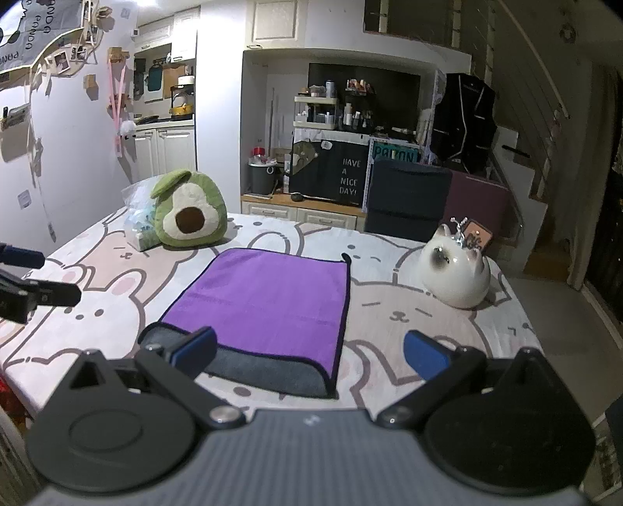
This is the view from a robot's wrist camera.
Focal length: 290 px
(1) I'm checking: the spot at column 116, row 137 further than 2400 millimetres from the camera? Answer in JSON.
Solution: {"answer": false}
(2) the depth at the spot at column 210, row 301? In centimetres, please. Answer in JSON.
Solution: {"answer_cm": 49.0}
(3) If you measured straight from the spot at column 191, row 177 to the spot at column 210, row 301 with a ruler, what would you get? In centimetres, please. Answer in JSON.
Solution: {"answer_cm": 32.9}
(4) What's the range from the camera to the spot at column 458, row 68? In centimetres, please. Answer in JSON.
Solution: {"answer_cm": 149.3}
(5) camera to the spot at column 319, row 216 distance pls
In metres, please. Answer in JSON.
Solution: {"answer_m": 2.353}
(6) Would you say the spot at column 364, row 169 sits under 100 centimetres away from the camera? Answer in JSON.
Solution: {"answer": false}
